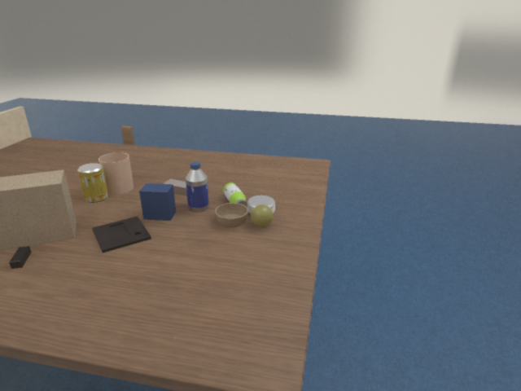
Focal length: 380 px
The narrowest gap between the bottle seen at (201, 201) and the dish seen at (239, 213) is 0.058m.
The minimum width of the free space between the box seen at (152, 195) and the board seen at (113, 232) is 0.013m.
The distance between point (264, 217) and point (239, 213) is 0.118m.
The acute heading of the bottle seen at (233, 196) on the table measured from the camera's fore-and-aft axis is 22°.
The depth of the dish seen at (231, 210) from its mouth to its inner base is 0.032m.
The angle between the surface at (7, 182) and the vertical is 90°.
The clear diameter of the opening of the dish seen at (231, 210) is 0.090m.
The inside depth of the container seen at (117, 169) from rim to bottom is 0.111m.
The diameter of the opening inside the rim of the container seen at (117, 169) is 0.092m.
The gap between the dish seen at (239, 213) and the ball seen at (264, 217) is 0.011m.
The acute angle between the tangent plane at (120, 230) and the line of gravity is 89°.
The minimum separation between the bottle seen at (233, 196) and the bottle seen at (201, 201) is 0.060m.
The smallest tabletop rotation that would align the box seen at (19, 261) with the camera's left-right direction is 79°.
